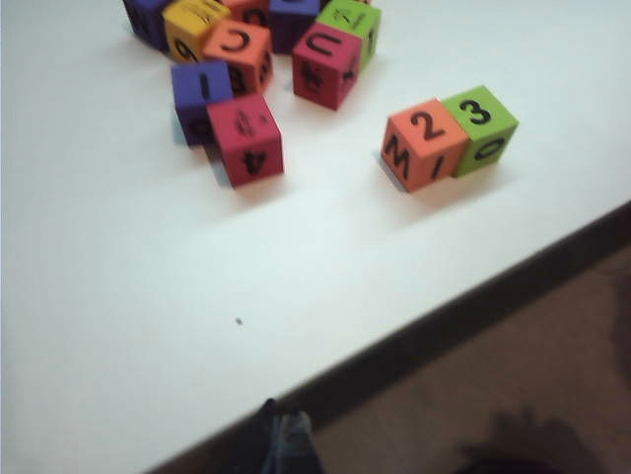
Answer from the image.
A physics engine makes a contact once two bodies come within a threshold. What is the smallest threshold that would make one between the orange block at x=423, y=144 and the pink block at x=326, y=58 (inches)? 3
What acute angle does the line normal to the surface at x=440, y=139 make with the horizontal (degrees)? 88
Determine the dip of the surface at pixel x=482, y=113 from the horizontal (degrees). 1
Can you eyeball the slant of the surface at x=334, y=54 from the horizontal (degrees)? 2
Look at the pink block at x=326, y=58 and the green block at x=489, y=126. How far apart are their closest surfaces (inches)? 4
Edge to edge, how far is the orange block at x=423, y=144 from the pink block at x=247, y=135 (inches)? 4
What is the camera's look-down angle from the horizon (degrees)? 61
